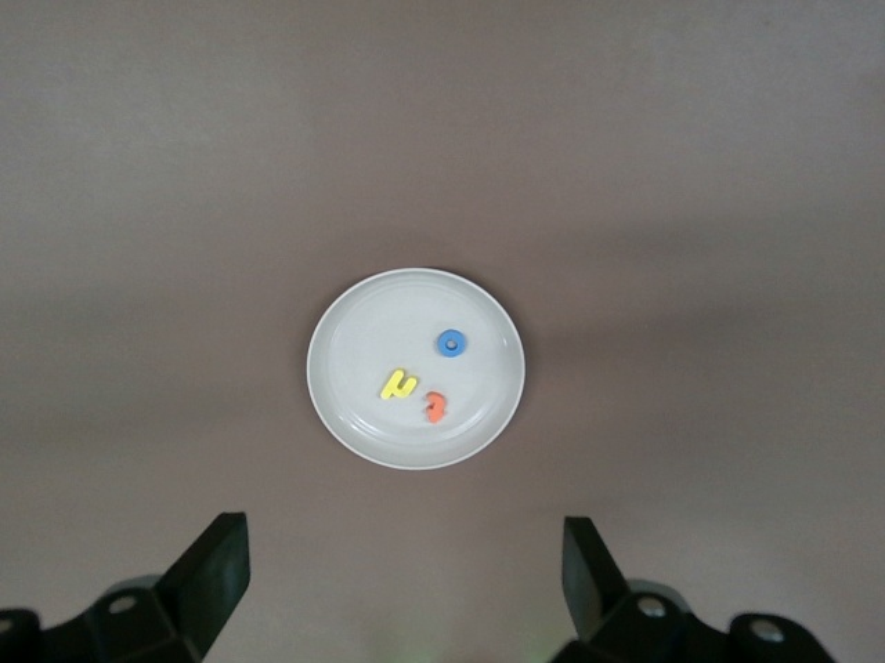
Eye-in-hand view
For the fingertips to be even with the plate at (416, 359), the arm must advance 0.343 m.
